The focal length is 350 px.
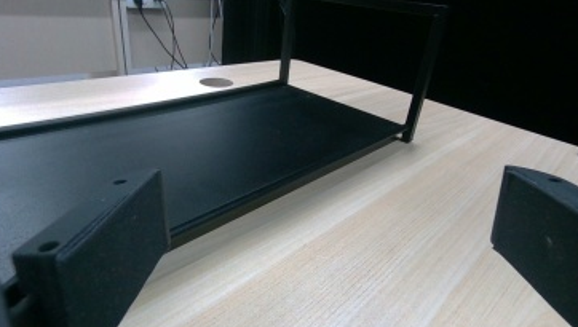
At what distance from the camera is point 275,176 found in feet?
0.919

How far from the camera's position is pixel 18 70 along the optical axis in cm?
132.1

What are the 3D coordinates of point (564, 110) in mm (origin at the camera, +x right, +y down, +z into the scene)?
(709, -136, 856)

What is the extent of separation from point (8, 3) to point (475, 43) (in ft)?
5.086

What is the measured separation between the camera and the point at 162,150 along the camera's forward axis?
0.976 ft

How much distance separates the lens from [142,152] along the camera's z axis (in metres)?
0.293

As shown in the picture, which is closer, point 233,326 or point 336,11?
point 233,326

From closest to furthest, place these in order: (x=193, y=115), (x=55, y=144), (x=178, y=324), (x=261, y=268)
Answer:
(x=178, y=324) → (x=261, y=268) → (x=55, y=144) → (x=193, y=115)

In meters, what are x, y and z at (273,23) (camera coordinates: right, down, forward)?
(-0.064, -0.607, 1.481)

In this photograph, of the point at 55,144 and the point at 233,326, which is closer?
the point at 233,326

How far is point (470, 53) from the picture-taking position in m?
0.996

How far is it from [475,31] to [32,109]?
106.5cm

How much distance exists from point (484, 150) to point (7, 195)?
1.475 ft

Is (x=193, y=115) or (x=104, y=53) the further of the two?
(x=104, y=53)

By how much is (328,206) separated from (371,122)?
0.601 ft

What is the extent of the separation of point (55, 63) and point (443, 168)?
5.111 ft

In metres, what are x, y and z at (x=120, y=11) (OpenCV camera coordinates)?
(-0.706, -0.638, 1.456)

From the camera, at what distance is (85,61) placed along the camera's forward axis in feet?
4.790

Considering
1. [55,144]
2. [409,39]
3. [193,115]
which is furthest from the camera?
[409,39]

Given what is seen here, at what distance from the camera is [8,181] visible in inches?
9.45

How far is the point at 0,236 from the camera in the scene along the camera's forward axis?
19.5cm

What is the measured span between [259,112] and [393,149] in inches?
6.12

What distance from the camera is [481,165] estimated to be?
0.365 m
